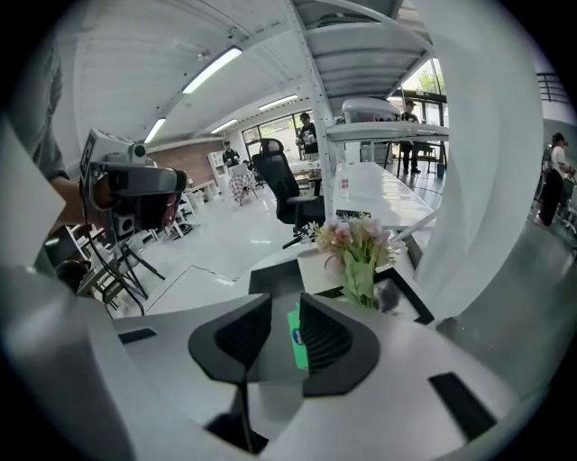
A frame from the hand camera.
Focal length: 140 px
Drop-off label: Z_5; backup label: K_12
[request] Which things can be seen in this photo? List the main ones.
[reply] Gripper, flowers, green package, office chair, shelves, tripod, people
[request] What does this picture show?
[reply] A wide-angle view from a gripper over a small green item, with a bunch of flowers in front and a bright white room with an office chair, shelves and people behind.
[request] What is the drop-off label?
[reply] Z_5
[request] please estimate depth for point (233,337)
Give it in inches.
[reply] 2.6in
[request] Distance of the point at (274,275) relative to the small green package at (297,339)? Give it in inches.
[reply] 7.6in
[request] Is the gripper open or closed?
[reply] The gripper is open, with a gap between its two black fingers.
